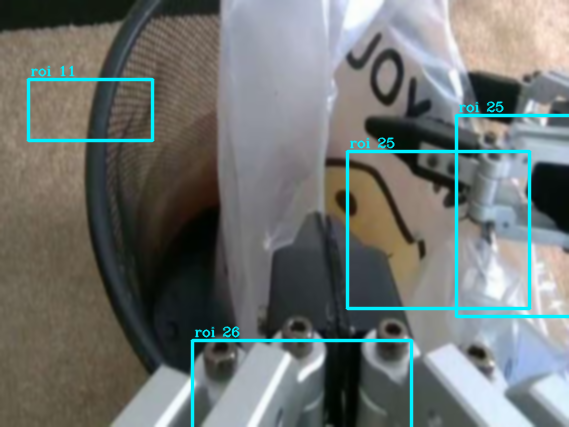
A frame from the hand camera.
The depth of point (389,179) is 25.3 cm.
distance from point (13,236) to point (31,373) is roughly 10.9 cm
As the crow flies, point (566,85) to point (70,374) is 44.7 cm.
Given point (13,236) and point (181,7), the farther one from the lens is point (13,236).
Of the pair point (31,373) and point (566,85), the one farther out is point (31,373).
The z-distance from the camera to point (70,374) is 37.8 cm.
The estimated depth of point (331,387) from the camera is 9.8 cm.
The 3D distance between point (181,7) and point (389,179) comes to 15.2 cm.
